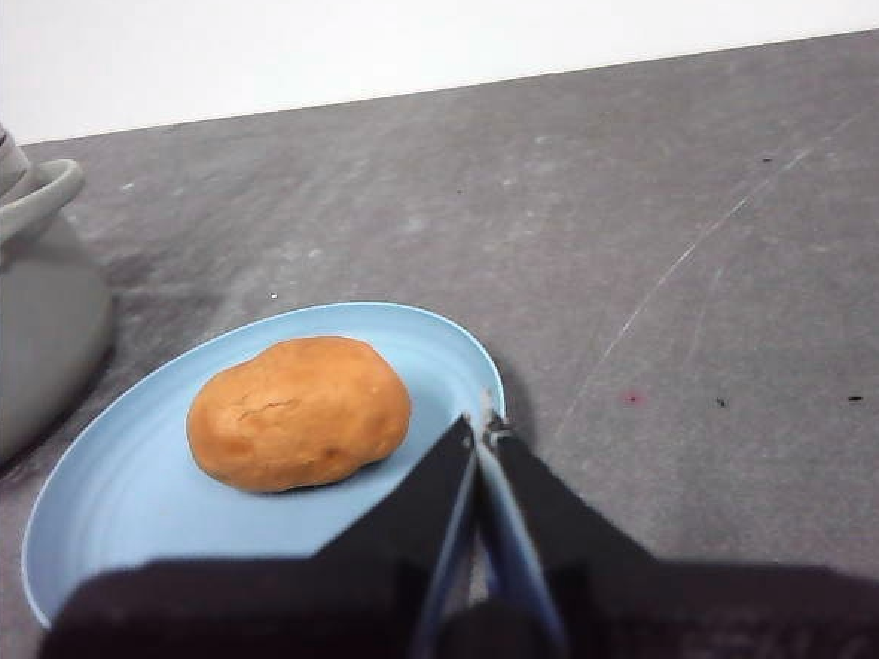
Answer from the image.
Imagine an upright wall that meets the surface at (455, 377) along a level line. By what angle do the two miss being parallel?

63 deg

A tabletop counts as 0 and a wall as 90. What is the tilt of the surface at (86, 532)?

30 deg

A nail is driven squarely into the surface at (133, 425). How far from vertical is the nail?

37 deg

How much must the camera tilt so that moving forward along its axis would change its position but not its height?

35 deg

